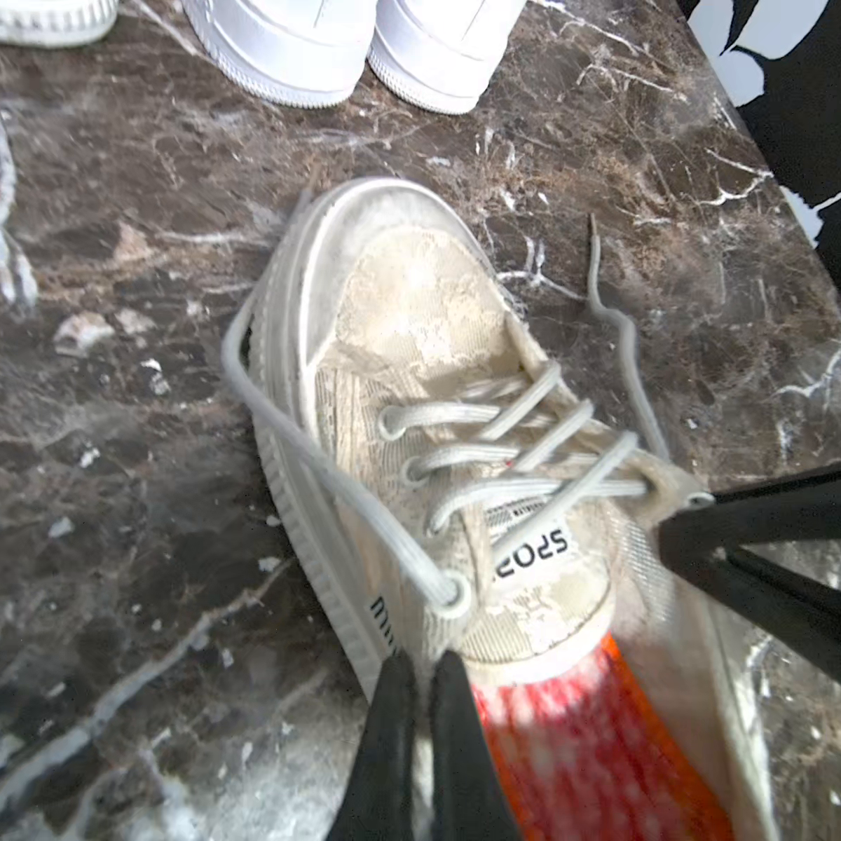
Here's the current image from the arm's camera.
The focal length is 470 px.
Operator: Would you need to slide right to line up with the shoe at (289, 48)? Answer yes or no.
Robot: no
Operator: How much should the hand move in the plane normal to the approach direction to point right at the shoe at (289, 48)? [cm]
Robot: 5.0 cm left, 12.4 cm up
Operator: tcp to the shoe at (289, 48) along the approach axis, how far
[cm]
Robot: 17.6 cm
